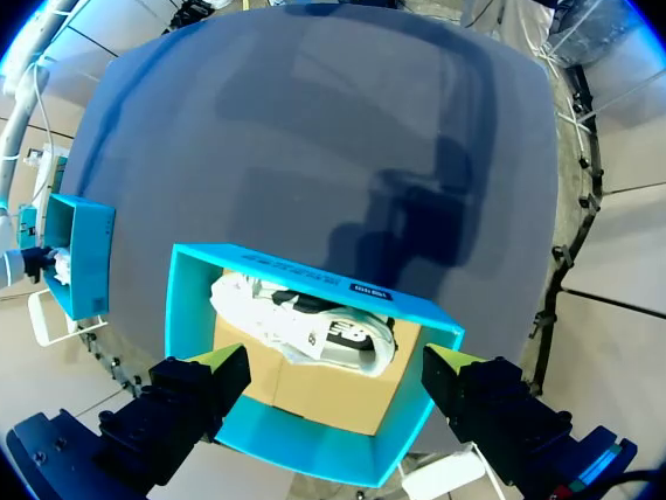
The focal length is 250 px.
1. Does the point at (446, 254) sit beyond the 0.64 m mark from the camera? (Y/N)
N
2. Does the point at (377, 152) sit beyond the 0.95 m mark from the camera? (Y/N)
N
3. Does the point at (243, 271) sit beyond the 0.6 m mark from the camera? (Y/N)
N
